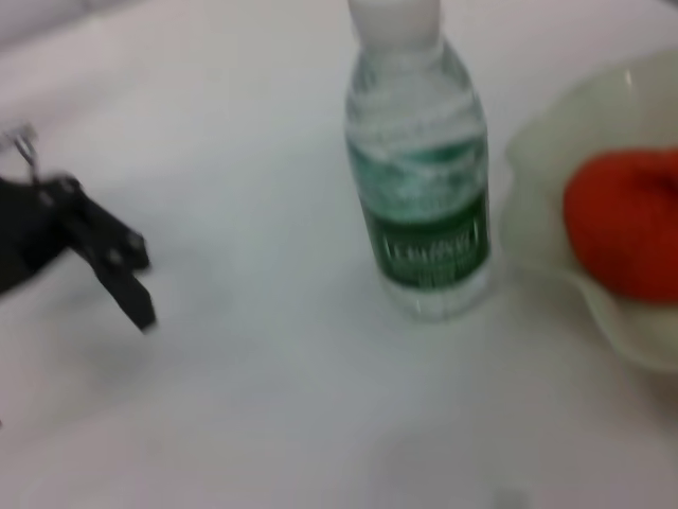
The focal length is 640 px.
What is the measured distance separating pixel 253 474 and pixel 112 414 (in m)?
0.085

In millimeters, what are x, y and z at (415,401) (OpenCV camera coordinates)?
(32, 67, 297)

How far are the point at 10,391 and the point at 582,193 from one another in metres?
0.306

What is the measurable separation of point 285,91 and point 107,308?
0.674 ft

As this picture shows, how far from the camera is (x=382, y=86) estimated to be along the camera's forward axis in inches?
9.40

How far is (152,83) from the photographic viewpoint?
51.4 centimetres

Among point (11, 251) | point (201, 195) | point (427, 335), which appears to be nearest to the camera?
point (11, 251)

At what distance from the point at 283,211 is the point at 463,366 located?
0.153 meters

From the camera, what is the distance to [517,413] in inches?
11.18

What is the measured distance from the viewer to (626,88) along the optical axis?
0.336 meters

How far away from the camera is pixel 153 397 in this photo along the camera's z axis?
0.325m

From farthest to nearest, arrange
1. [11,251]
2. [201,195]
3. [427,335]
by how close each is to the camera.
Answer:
[201,195], [427,335], [11,251]

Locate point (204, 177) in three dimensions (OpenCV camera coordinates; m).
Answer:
(-0.094, -0.052, 0.428)

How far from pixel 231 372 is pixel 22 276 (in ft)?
0.360

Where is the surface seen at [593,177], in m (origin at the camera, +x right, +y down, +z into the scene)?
(0.110, -0.035, 0.288)

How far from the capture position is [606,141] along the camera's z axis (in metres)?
0.332

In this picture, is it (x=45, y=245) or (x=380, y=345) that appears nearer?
(x=45, y=245)

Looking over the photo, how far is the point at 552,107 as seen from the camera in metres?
0.325

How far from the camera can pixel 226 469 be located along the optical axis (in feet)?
0.959

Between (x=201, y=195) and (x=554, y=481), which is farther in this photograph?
(x=201, y=195)

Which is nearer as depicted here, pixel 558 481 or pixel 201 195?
pixel 558 481

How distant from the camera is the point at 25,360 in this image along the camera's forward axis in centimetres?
35.6

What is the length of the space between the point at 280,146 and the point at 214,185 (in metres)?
0.051
